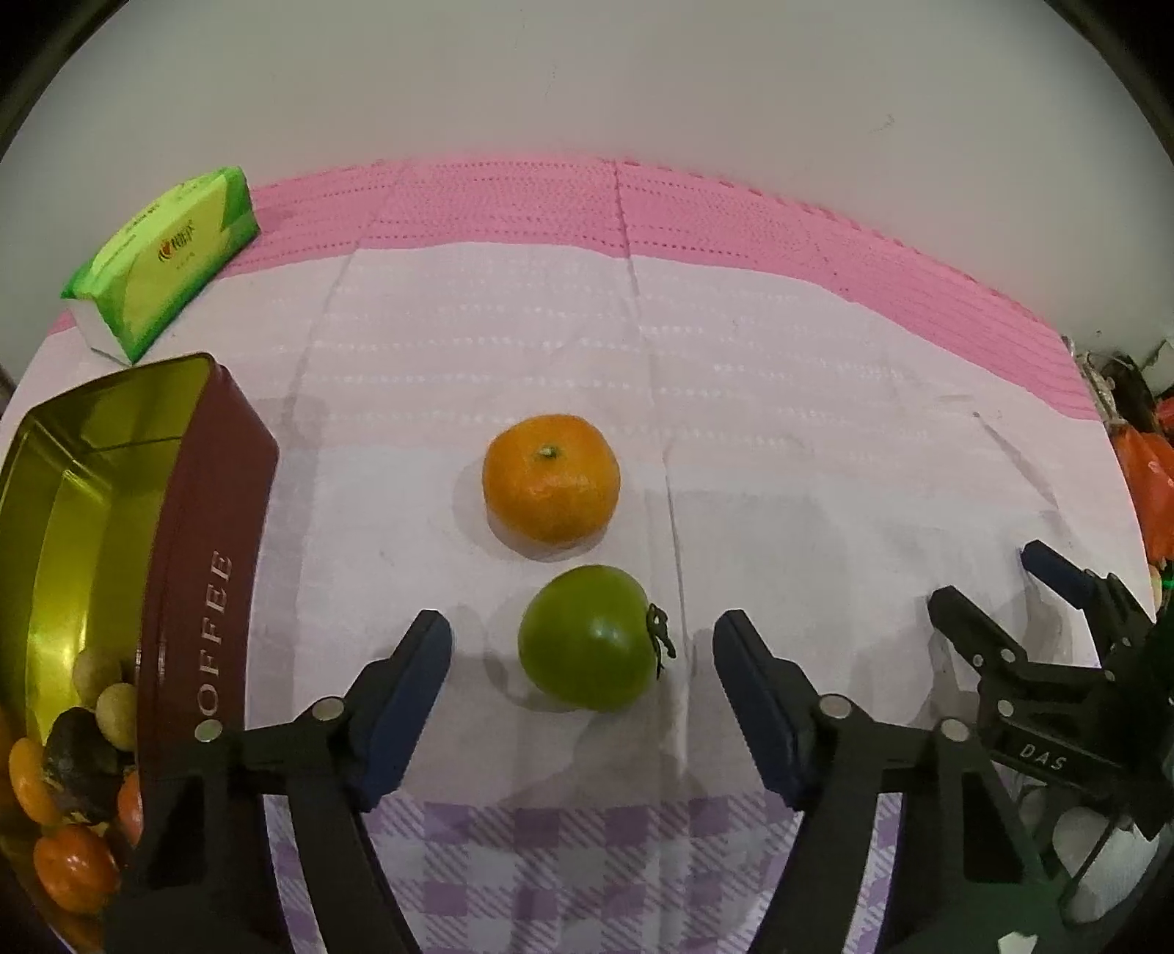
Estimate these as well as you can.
Prompt: I'd like to know the width of the orange at (552, 472). I need it in centimetres.
Response: 4.0 cm

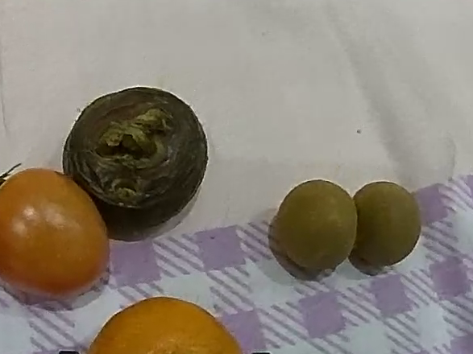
Prompt: I'd like to know the width of the green fruit at (313, 228). I need it in centimetres.
Response: 2.3 cm

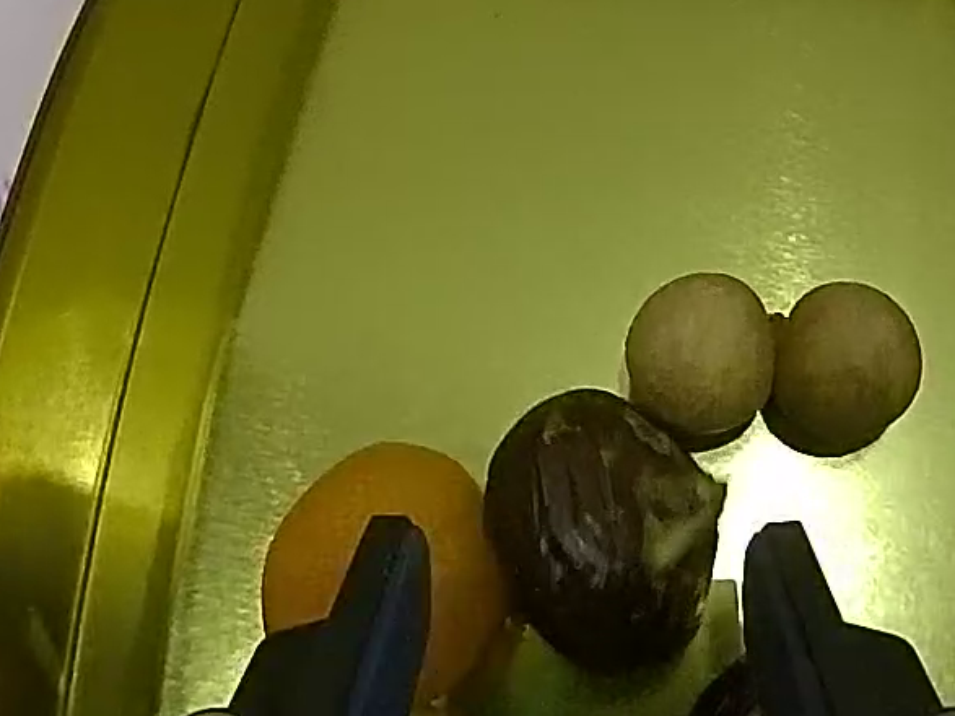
Prompt: I'd like to know the width of the dark brown round fruit at (597, 518). I need it in centimetres.
Response: 3.7 cm

